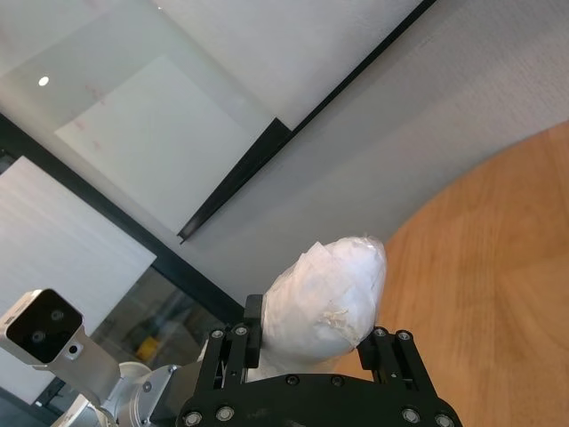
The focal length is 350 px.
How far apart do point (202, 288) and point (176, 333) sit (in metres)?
0.460

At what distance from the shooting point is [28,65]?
132.1 centimetres

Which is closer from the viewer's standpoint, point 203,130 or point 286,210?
point 203,130

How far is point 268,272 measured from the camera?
161.5 centimetres

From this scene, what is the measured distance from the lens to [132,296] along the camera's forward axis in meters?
2.468

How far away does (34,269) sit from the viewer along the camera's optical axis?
203.4cm

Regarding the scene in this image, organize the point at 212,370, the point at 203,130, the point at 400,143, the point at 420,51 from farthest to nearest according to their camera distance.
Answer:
the point at 203,130 → the point at 400,143 → the point at 420,51 → the point at 212,370

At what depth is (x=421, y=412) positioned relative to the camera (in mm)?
95

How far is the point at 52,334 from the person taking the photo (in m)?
0.253

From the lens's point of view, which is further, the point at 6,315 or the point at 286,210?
the point at 286,210

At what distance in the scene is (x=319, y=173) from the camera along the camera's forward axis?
841 millimetres

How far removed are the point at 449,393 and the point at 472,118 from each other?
0.400 metres

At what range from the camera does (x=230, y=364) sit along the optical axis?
12.3cm

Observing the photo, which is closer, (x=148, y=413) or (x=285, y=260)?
(x=148, y=413)

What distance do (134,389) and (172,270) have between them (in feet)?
7.085

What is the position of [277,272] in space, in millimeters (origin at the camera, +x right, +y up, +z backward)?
(-29, -251, -1546)

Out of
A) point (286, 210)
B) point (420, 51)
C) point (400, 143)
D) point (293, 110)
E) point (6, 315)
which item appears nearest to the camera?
point (6, 315)

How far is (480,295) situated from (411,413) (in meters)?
0.339

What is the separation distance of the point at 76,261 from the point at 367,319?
7.867 feet

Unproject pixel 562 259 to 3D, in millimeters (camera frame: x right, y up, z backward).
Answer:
(266, -42, -332)

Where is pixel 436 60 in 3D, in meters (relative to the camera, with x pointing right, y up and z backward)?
(0.218, 0.221, -0.498)

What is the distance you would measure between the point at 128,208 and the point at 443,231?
2.012 metres

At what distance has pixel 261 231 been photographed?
1.296 meters
